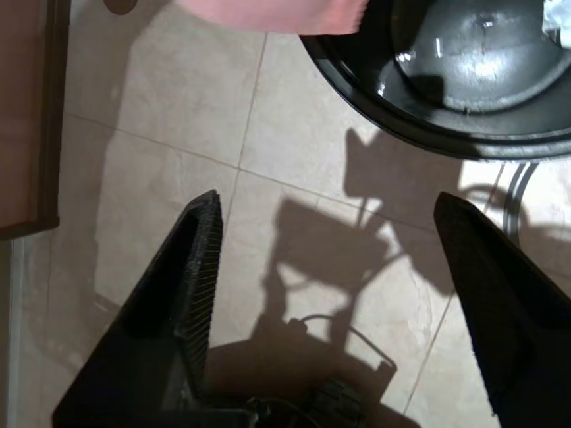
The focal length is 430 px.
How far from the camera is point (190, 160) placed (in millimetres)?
606

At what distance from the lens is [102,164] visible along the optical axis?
667mm

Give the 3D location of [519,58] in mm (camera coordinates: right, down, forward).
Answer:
(233, -154, 418)

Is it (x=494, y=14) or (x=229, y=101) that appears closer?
(x=494, y=14)

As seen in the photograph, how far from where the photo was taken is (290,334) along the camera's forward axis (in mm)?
587

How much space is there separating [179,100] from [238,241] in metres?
0.212

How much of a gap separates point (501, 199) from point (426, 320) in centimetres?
16.9

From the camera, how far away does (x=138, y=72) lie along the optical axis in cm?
61.4

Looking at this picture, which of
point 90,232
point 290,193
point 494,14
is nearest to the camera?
point 494,14

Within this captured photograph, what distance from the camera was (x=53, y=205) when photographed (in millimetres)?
690

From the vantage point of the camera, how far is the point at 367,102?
238 mm

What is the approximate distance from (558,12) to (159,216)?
1.778 feet

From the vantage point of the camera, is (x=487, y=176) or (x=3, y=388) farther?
(x=3, y=388)

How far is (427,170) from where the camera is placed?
0.483m

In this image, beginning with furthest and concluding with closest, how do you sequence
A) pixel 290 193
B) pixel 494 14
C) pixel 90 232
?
pixel 90 232 > pixel 290 193 > pixel 494 14

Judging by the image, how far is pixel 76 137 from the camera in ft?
2.233

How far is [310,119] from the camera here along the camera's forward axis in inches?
20.76

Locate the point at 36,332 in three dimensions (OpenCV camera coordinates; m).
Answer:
(-0.448, 0.214, 0.770)

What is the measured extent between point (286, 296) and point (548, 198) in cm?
33.4

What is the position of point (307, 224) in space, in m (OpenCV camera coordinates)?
(0.027, 0.014, 0.553)

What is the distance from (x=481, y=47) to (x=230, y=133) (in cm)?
31.4

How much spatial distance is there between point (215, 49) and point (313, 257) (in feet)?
0.985

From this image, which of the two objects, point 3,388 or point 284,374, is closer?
point 284,374
